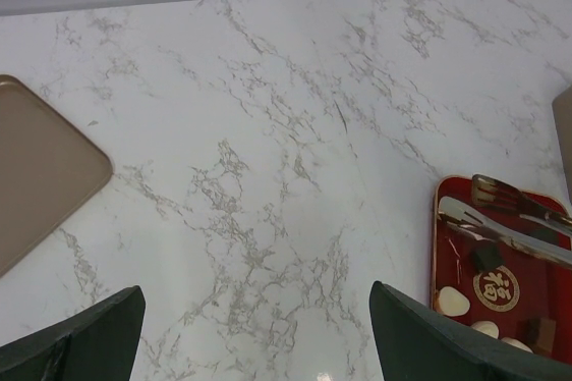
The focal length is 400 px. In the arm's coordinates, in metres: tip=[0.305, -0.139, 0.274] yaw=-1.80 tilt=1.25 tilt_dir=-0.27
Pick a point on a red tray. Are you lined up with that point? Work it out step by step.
Red tray: pixel (536, 287)
Spot straight below the gripper: (230, 358)
Offset right in the picture ≈ 0.350 m
Offset up in the picture ≈ 0.077 m
Picture right, in the arm's axes = (cos(yaw), sin(yaw)) = (cos(-1.80), sin(-1.80)) = (-0.227, -0.974)
Picture up, in the arm's axes = (-sin(yaw), cos(yaw)) = (0.974, -0.227)
Move = offset right × picture right + offset up × picture up = 0.350 × (-0.227, -0.974) + 0.077 × (0.974, -0.227) = (-0.004, -0.358) m
Target = tip + move = (0.305, -0.139) + (-0.004, -0.358) = (0.301, -0.497) m
Length of the move = √((-0.004)² + (-0.358)²) = 0.358 m
Lined up (within 0.02 m)? 0.358 ≥ 0.02, so no
